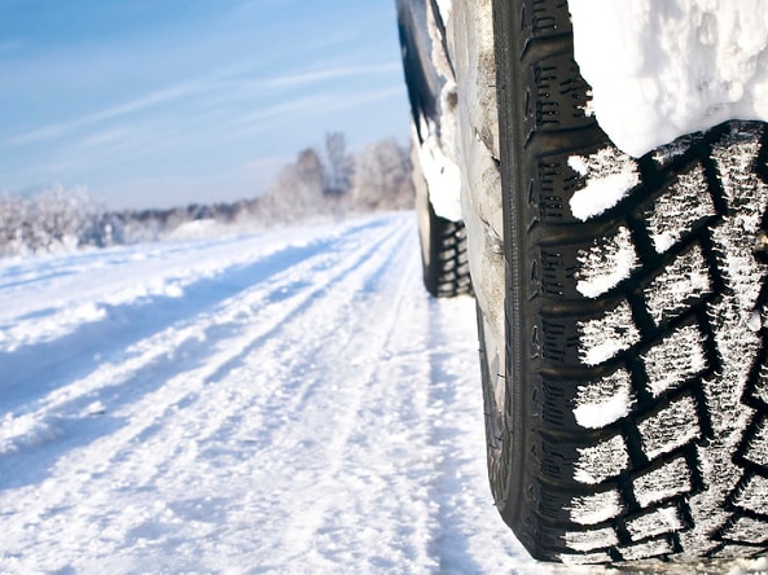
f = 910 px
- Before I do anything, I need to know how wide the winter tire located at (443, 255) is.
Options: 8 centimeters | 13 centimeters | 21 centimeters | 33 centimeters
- 21 centimeters
